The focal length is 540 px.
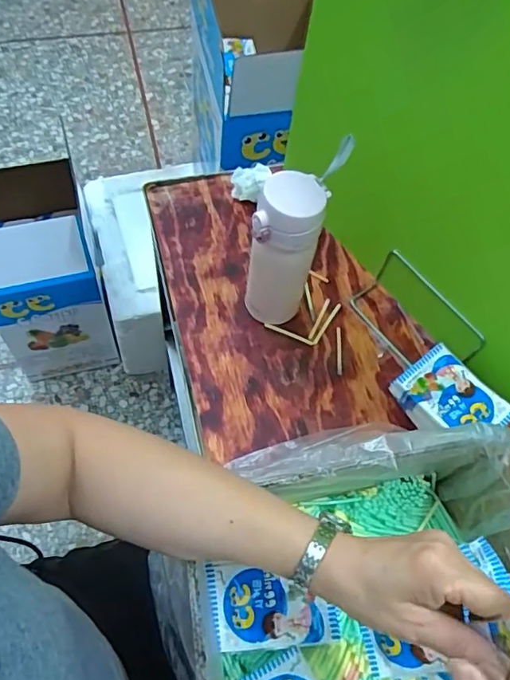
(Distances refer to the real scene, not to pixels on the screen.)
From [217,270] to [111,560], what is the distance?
38.1 centimetres

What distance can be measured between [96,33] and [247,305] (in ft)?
5.80

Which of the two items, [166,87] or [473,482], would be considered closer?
[473,482]

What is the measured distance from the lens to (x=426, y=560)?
308 millimetres

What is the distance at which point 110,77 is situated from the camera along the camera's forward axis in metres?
1.84

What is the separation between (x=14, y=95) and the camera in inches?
70.81

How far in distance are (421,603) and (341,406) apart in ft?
1.07

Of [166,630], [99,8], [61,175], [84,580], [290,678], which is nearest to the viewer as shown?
[290,678]

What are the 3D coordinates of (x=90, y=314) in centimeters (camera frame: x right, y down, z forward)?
(-34.1, -5.2, 109.9)

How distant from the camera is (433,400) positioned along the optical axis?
0.58m

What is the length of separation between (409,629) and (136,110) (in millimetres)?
1809

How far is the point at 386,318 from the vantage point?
69.9 cm

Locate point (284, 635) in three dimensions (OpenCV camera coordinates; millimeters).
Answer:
(24, 247, 436)

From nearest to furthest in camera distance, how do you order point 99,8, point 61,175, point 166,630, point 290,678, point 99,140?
point 290,678, point 166,630, point 61,175, point 99,140, point 99,8

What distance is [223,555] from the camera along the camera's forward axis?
360 mm

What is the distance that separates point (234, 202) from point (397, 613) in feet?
1.92

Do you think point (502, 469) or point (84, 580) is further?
point (84, 580)

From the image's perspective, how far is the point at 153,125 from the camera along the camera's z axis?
1.74 meters

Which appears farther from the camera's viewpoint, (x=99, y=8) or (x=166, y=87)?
(x=99, y=8)

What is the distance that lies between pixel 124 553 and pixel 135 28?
6.478 ft

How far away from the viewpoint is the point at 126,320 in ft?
3.62

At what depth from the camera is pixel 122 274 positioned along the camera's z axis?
3.722 ft

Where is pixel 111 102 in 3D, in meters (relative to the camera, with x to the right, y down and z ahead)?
(-0.474, -0.775, 1.788)
